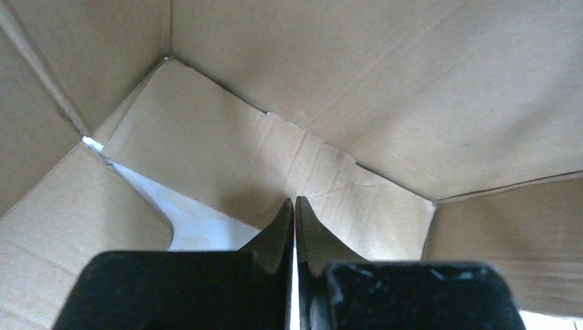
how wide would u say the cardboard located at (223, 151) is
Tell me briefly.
That'd be about 6.3 centimetres.
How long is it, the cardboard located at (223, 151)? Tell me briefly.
close to 18.6 centimetres
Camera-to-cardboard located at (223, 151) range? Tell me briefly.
Somewhere near 15.7 centimetres.
